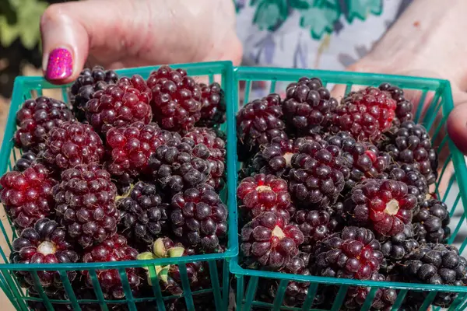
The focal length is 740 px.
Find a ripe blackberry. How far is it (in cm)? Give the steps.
Pixel: (87, 204)
Edges: (79, 165), (94, 243)
Size in pixels = sqrt((94 - 79)^2 + (243 - 165)^2) = 79 px
Real size ≈ 3.2 cm
Distance from the camera = focal length * real size / size in pixels = 740 * 3.2 / 79 = 30.0 cm
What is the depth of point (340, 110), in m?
0.353
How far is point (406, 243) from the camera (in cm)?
31.2
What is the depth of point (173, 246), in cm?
30.1
